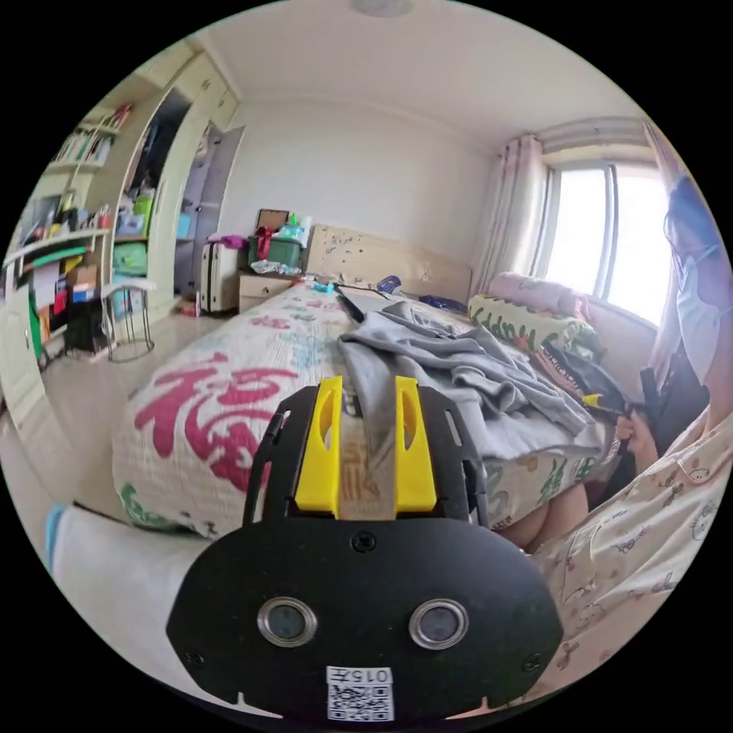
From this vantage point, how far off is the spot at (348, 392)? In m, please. 0.45
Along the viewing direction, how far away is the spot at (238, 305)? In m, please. 2.67
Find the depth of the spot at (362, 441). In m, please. 0.36
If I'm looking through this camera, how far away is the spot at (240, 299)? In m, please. 2.33
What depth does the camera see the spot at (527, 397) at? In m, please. 0.52
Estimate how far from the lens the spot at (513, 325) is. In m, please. 1.72
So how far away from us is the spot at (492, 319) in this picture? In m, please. 2.00
